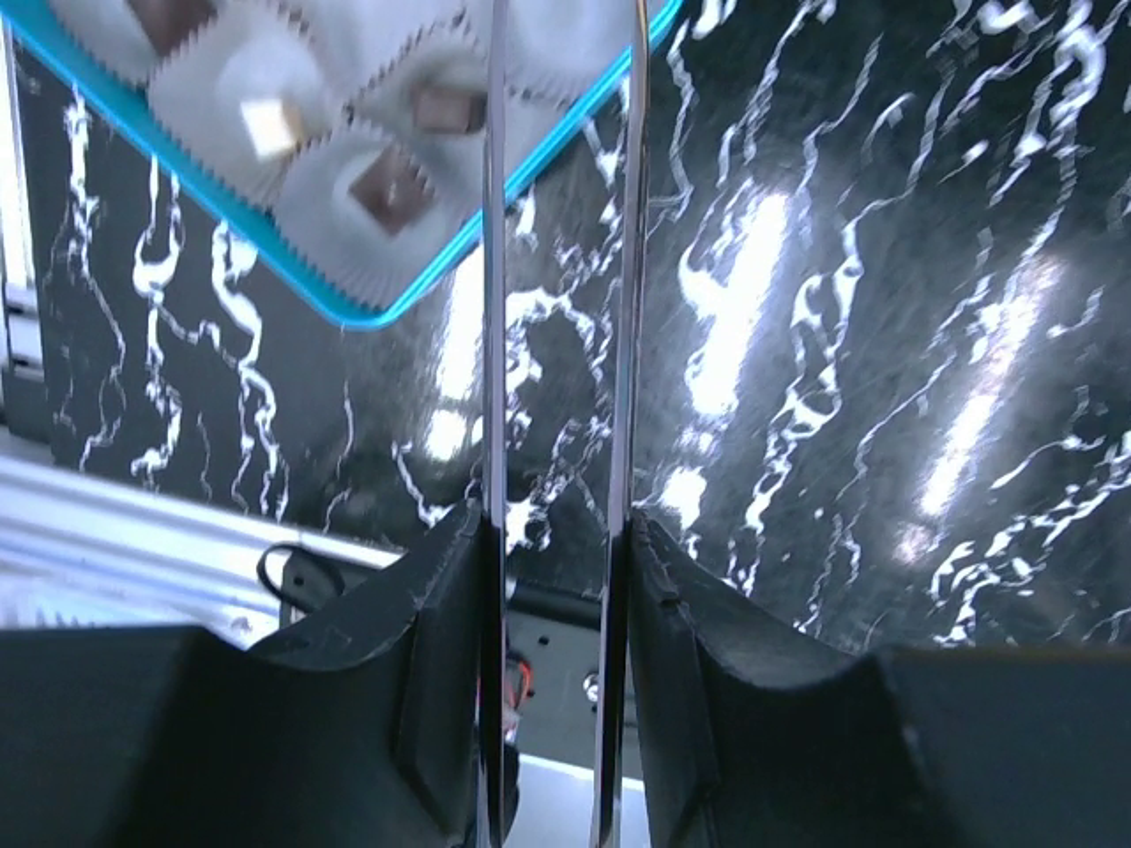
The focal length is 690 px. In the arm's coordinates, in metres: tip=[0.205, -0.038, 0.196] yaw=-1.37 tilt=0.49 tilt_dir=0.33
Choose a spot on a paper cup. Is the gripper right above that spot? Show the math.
Paper cup: pixel (241, 96)
Where the gripper would land: (590, 326)
Gap right in the picture ≈ -0.137 m
Gap up in the picture ≈ 0.094 m
Picture right, in the arm's axes = (cos(yaw), sin(yaw)) = (cos(-1.37), sin(-1.37)) = (0.199, -0.980)
Picture up, in the arm's axes = (-sin(yaw), cos(yaw)) = (0.980, 0.199)
Move = gap right × picture right + gap up × picture up = -0.137 × (0.199, -0.980) + 0.094 × (0.980, 0.199) = (0.065, 0.153) m
Goal = tip + move = (0.205, -0.038) + (0.065, 0.153) = (0.270, 0.115) m
Distance to move = √(0.065² + 0.153²) = 0.166 m
Lined up (within 0.02 m)? 0.166 ≥ 0.02, so no
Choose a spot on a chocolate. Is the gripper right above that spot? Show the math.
Chocolate: pixel (391, 189)
Where the gripper would land: (590, 326)
Gap right in the picture ≈ -0.084 m
Gap up in the picture ≈ 0.060 m
Picture right, in the arm's axes = (cos(yaw), sin(yaw)) = (cos(-1.37), sin(-1.37)) = (0.199, -0.980)
Picture up, in the arm's axes = (-sin(yaw), cos(yaw)) = (0.980, 0.199)
Move = gap right × picture right + gap up × picture up = -0.084 × (0.199, -0.980) + 0.060 × (0.980, 0.199) = (0.042, 0.094) m
Goal = tip + move = (0.205, -0.038) + (0.042, 0.094) = (0.247, 0.056) m
Distance to move = √(0.042² + 0.094²) = 0.103 m
Lined up (within 0.02 m)? 0.103 ≥ 0.02, so no
